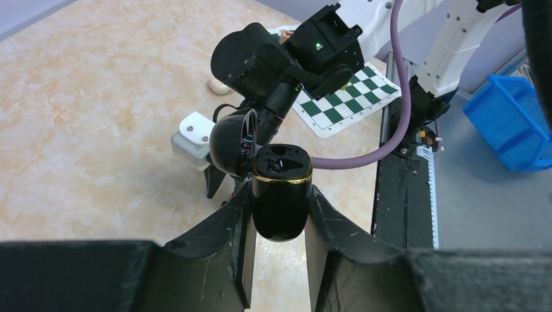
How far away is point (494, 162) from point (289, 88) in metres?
0.646

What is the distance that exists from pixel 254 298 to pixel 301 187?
1.096 feet

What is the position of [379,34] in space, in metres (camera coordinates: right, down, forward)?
(0.116, -0.137, 0.324)

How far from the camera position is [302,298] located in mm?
403

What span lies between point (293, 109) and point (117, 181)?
1.154 ft

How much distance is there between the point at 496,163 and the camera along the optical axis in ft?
2.342

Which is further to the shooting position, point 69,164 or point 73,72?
point 73,72

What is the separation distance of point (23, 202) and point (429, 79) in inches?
25.98

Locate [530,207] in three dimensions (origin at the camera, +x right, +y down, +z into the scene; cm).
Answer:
(58.6, 11.9, 65.6)

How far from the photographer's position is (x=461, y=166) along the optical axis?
2.182ft

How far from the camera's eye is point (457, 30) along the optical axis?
432 millimetres

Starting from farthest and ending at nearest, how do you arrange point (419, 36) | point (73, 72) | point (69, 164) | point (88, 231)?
point (419, 36) > point (73, 72) > point (69, 164) > point (88, 231)

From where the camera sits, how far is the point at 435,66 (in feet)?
1.664

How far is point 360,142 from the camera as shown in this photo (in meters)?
0.615

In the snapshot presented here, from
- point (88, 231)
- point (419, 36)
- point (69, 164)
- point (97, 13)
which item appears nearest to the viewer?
point (88, 231)

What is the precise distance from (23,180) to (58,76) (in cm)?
19.8

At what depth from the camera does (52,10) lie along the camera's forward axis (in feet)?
1.848

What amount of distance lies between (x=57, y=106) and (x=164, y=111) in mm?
158

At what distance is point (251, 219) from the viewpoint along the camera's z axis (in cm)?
11.7

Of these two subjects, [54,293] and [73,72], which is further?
[73,72]

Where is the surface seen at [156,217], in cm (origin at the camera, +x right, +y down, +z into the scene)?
(-16.6, 8.5, 40.5)

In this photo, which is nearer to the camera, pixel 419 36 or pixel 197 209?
pixel 197 209

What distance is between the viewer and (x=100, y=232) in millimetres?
374
